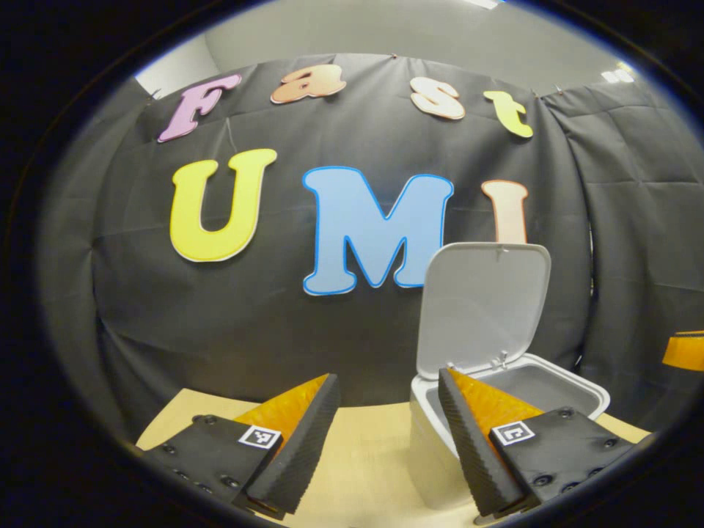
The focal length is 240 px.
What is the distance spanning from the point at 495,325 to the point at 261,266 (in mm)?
498

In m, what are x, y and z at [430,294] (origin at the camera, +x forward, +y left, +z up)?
(0.259, -0.090, -0.040)

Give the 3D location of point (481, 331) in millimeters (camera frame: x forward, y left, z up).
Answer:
(268, -172, -104)

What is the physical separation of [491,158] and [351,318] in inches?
26.83

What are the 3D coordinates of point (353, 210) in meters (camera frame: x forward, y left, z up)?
(0.542, 0.000, 0.143)

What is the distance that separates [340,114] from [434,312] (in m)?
0.64

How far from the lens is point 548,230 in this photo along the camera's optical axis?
54.8 cm

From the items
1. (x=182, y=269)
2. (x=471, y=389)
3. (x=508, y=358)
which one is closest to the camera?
(x=471, y=389)

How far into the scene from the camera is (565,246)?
53.4cm

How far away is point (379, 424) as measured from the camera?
0.46 metres

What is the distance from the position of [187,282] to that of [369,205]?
1.731 ft

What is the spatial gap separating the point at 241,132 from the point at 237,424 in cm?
73.7

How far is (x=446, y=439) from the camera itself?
0.481 feet

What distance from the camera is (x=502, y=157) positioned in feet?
1.85

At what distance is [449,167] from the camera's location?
56.8cm

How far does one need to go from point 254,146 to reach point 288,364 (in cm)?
65.8

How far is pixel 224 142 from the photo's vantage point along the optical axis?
52.1 centimetres

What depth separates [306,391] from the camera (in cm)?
10.9

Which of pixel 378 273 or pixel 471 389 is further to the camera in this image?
pixel 378 273

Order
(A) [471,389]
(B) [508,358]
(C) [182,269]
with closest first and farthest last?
(A) [471,389] → (B) [508,358] → (C) [182,269]

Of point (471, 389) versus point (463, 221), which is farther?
point (463, 221)

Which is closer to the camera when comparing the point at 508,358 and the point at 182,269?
the point at 508,358

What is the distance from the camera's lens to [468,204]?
0.57m
